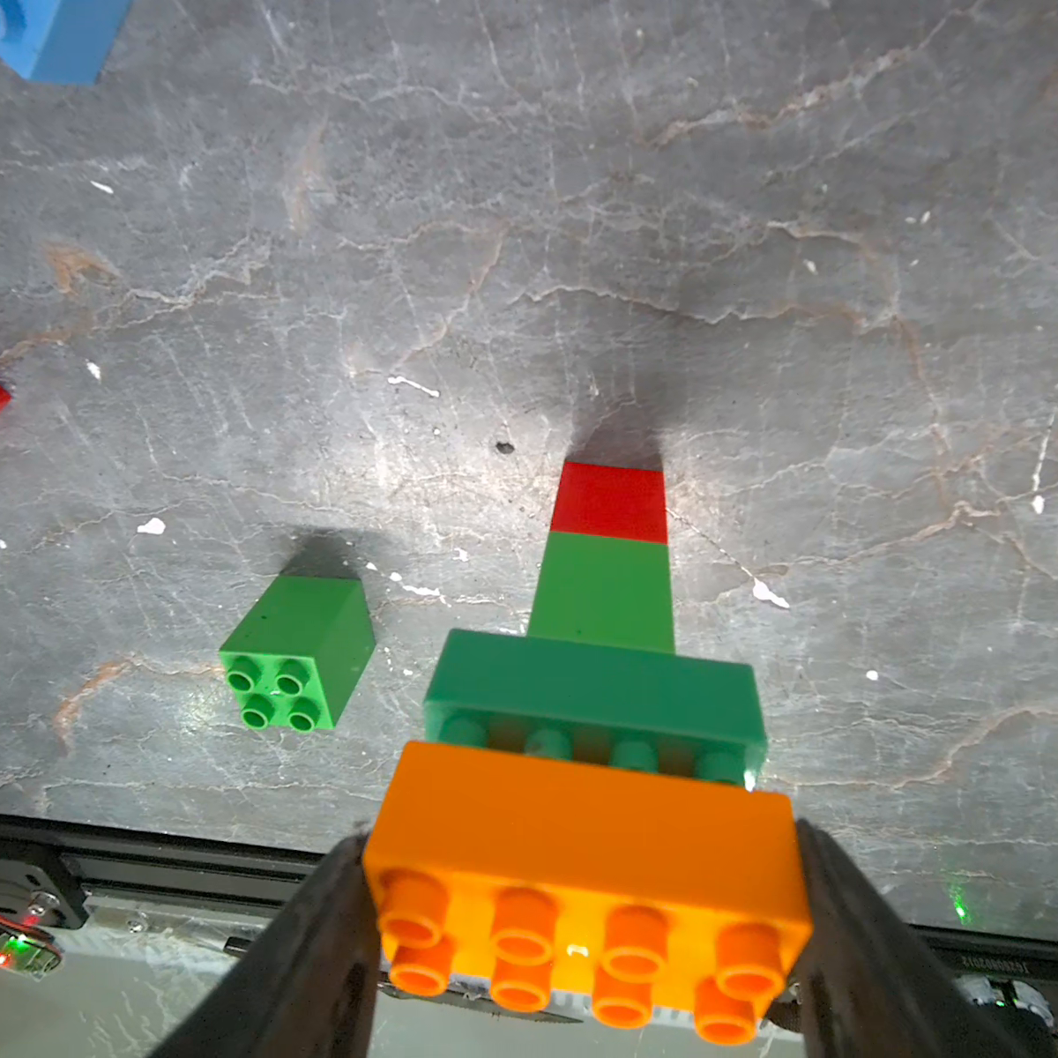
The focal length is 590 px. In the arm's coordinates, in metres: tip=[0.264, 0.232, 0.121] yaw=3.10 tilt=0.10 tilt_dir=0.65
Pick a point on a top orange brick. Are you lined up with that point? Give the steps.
Top orange brick: at (586, 823)
Spot straight below the gripper: (589, 865)
Error right in the image ~ 0.000 m
Error up in the image ~ 0.012 m
Image right, in the arm's axes = (cos(yaw), sin(yaw)) = (cos(3.10), sin(3.10)) = (-0.999, 0.042)
Image up, in the arm's axes = (-sin(yaw), cos(yaw)) = (-0.042, -0.999)
Move = error right * image right + error up * image up = 0.000 * (-0.999, 0.042) + 0.012 * (-0.042, -0.999) = (-0.001, -0.012) m
Target = tip + move = (0.264, 0.232) + (-0.001, -0.012) = (0.263, 0.220) m
Distance to move = sqrt((-0.001)**2 + (-0.012)**2) = 0.012 m
Lined up (within 0.02 m)? 0.012 < 0.02, so yes
